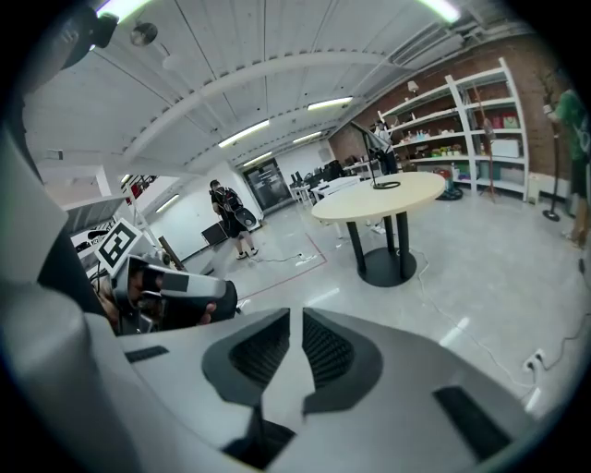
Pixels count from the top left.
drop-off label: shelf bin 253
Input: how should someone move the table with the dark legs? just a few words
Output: clear the top, lift with two people
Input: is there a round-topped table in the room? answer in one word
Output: yes
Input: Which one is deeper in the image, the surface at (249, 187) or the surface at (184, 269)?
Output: the surface at (249, 187)
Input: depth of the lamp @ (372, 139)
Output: 0.70 metres
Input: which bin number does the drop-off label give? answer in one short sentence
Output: the label says bin 253.
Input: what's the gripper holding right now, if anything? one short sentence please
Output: the gripper isn't holding anything.
